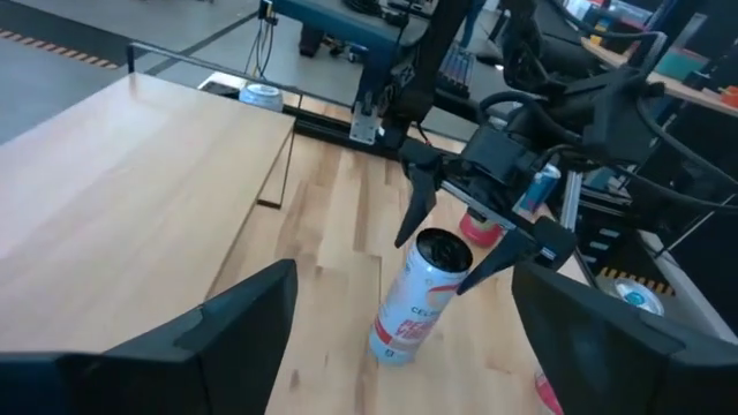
Query: how far left-right is the white canned beverage at (421, 293) relative to the hand
Round it.
Result: right by 3 centimetres
Query: how much further forward from the fingertips to the white canned beverage at (421, 293)
Round it.
Result: 20 centimetres
Query: Seen from my wrist camera, is the white canned beverage at (421, 293) above or below my line, and how far? Round it.
Result: down by 13 centimetres
